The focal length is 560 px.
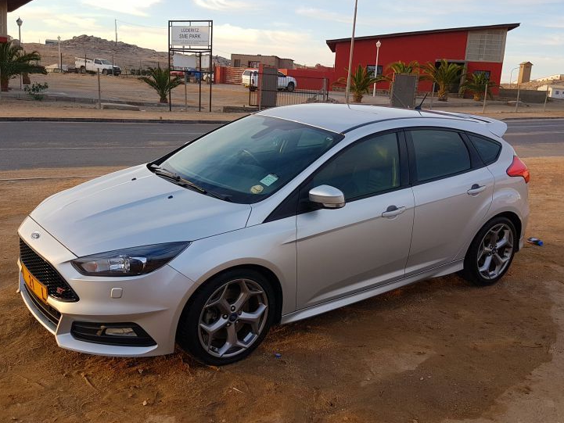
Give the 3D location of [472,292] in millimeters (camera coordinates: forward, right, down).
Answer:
(5008, 1693, 717)

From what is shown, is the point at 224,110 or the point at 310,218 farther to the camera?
the point at 224,110

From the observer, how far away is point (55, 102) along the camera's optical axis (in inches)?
1045

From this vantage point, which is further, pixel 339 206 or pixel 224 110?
pixel 224 110

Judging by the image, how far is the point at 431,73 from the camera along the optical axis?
4026 centimetres

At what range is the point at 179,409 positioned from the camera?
308cm

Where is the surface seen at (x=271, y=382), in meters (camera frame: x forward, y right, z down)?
(3.40, -0.06, 1.04)

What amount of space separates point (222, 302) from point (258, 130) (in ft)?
5.63

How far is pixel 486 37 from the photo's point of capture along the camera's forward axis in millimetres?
46223

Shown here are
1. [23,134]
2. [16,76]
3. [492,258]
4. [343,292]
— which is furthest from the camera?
[16,76]

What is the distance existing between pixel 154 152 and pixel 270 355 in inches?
389

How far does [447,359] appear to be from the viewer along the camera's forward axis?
12.4 feet

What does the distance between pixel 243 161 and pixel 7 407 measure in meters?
2.23

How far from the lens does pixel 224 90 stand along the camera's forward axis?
49.6m

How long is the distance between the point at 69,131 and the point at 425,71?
3312 cm

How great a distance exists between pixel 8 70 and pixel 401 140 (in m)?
26.9

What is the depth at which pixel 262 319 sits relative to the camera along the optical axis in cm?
367

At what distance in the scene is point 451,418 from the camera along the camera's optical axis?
3.14 metres

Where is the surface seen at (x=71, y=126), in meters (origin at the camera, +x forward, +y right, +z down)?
(17.94, -6.72, -2.72)

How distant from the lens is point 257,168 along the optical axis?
4.09 metres

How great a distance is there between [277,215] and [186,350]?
101 centimetres

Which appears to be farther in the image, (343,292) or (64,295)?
(343,292)

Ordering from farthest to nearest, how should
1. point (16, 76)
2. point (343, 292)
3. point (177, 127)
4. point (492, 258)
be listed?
point (16, 76) → point (177, 127) → point (492, 258) → point (343, 292)
